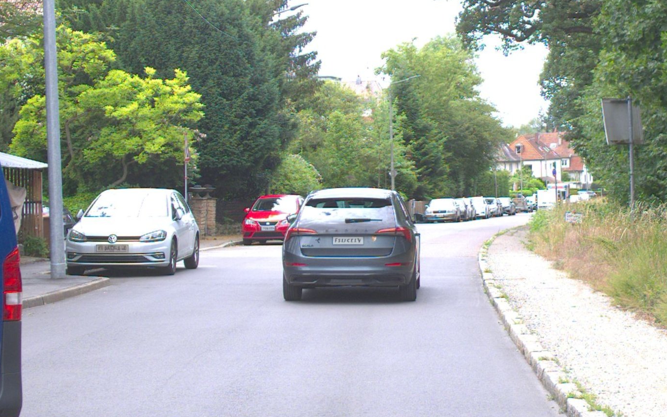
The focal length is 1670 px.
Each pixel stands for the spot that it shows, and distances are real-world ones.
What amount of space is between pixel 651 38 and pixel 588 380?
15835 mm

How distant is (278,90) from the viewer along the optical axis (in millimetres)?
51409

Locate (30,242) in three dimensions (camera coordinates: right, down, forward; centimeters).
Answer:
(-141, 16, 783)

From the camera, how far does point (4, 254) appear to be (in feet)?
25.1

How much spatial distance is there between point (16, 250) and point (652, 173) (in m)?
34.1

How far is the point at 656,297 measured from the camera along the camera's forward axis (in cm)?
1732

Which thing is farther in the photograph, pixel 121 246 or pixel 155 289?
pixel 121 246

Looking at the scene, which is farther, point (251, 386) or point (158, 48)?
point (158, 48)

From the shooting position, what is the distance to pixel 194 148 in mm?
46785

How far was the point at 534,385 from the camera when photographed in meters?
12.8

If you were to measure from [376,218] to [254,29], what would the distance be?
3108 centimetres

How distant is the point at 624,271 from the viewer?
2160cm

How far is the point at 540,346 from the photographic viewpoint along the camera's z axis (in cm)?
1453

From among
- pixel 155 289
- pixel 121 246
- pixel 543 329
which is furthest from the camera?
pixel 121 246

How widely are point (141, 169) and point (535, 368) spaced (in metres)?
33.4

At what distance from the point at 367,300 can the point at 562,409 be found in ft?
35.0

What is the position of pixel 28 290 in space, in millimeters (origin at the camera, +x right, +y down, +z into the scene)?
(-1406, 376, 7728)

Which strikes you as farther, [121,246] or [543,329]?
[121,246]

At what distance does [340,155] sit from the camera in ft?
245

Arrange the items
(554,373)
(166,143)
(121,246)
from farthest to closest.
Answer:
(166,143) → (121,246) → (554,373)

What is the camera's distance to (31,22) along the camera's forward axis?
89.5 feet

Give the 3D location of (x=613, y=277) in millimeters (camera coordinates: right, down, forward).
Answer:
(3692, 903, 21934)

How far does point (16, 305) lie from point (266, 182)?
49.7m
